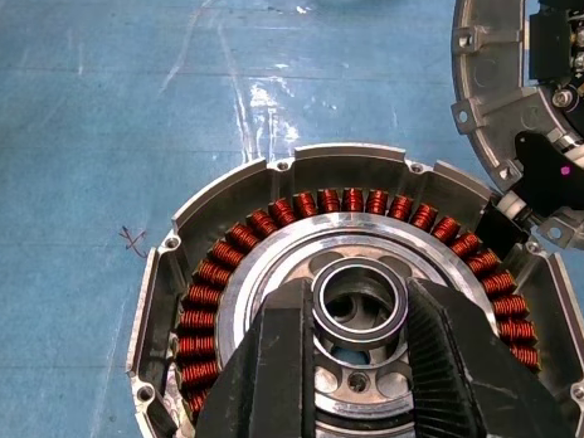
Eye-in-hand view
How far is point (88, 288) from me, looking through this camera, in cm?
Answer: 14.1 centimetres or so.
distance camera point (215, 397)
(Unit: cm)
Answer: About 6.6 centimetres from the camera.
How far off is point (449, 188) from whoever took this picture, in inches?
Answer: It's roughly 5.1 inches from the lens.
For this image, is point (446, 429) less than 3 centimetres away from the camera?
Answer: nope
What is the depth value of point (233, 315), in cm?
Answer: The depth is 10.9 centimetres.
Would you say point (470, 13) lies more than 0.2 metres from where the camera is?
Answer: nope
